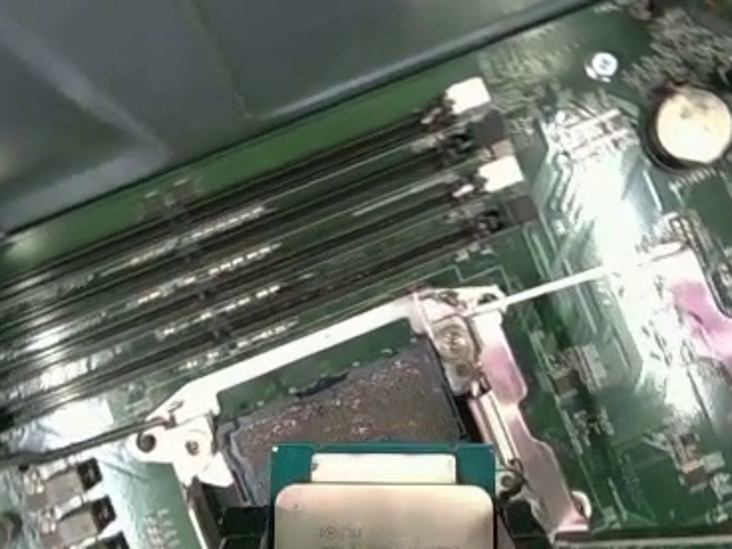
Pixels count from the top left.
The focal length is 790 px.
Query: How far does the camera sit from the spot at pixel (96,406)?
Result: 7.9 inches
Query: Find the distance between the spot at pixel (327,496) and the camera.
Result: 6.1 inches
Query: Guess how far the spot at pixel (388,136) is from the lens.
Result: 7.9 inches
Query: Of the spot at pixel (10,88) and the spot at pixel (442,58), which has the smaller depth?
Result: the spot at pixel (10,88)
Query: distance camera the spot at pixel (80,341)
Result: 7.9 inches
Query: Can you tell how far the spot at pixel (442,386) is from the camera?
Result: 7.9 inches
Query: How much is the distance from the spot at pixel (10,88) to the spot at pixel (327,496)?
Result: 3.7 inches
